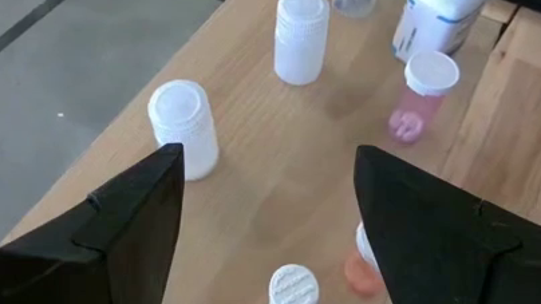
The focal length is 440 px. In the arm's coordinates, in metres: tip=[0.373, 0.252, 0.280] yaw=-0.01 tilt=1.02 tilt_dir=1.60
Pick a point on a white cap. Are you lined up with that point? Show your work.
White cap: pixel (293, 287)
Where the gripper would land, going straight down: (278, 257)
Offset right in the picture ≈ 0.005 m
Offset up in the picture ≈ -0.011 m
Picture right, in the arm's axes = (cos(yaw), sin(yaw)) = (cos(-0.01), sin(-0.01)) = (1.000, -0.010)
Picture up, in the arm's axes = (-sin(yaw), cos(yaw)) = (0.010, 1.000)
Move = offset right · picture right + offset up · picture up = 0.005 · (1.000, -0.010) + (-0.011) · (0.010, 1.000) = (0.005, -0.011) m
Goal = tip + move = (0.373, 0.252) + (0.005, -0.011) = (0.378, 0.241) m
Distance to move = √(0.005² + (-0.011)²) = 0.012 m
Lined up (within 0.02 m)? 0.012 < 0.02, so yes
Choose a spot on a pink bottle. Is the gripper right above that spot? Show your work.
Pink bottle: pixel (430, 67)
Where the gripper would land, going straight down: (278, 257)
Offset right in the picture ≈ 0.086 m
Offset up in the picture ≈ 0.098 m
Picture right, in the arm's axes = (cos(yaw), sin(yaw)) = (cos(-0.01), sin(-0.01)) = (1.000, -0.010)
Picture up, in the arm's axes = (-sin(yaw), cos(yaw)) = (0.010, 1.000)
Move = offset right · picture right + offset up · picture up = 0.086 · (1.000, -0.010) + 0.098 · (0.010, 1.000) = (0.087, 0.097) m
Goal = tip + move = (0.373, 0.252) + (0.087, 0.097) = (0.460, 0.349) m
Distance to move = √(0.087² + 0.097²) = 0.130 m
Lined up (within 0.02 m)? 0.130 ≥ 0.02, so no
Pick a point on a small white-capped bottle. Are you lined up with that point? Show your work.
Small white-capped bottle: pixel (177, 109)
Where the gripper would land, going straight down: (278, 257)
Offset right in the picture ≈ -0.047 m
Offset up in the picture ≈ 0.078 m
Picture right, in the arm's axes = (cos(yaw), sin(yaw)) = (cos(-0.01), sin(-0.01)) = (1.000, -0.010)
Picture up, in the arm's axes = (-sin(yaw), cos(yaw)) = (0.010, 1.000)
Move = offset right · picture right + offset up · picture up = -0.047 · (1.000, -0.010) + 0.078 · (0.010, 1.000) = (-0.046, 0.078) m
Goal = tip + move = (0.373, 0.252) + (-0.046, 0.078) = (0.327, 0.330) m
Distance to move = √((-0.046)² + 0.078²) = 0.091 m
Lined up (within 0.02 m)? 0.091 ≥ 0.02, so no
